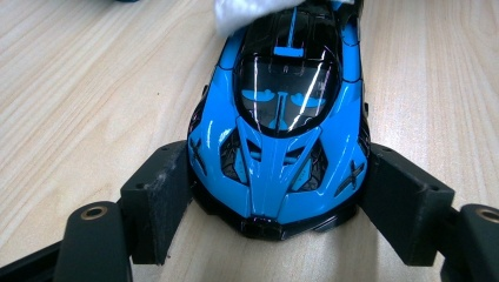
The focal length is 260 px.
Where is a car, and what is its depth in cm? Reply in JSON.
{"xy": [278, 136], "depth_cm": 8.2}
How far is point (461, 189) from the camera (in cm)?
10.3
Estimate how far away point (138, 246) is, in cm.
6.6
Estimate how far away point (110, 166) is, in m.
0.12
